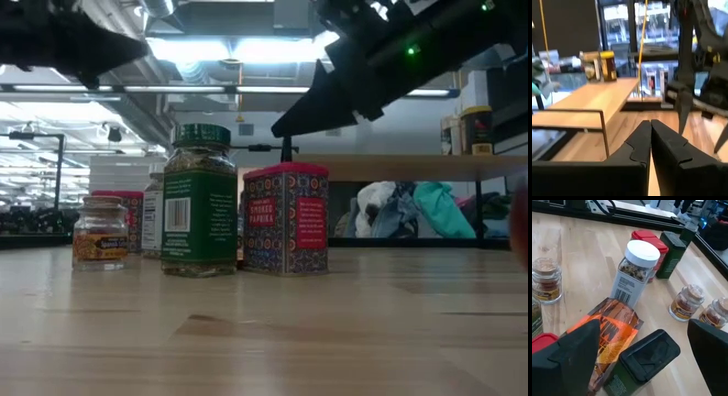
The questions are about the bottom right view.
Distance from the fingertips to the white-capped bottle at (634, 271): 13 cm.
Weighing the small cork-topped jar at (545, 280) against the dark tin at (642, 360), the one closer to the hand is the dark tin.
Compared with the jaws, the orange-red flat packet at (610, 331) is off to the left.
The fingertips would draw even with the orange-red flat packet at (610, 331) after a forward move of 11 cm.
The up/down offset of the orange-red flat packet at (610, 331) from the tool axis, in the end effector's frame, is 7 cm down.
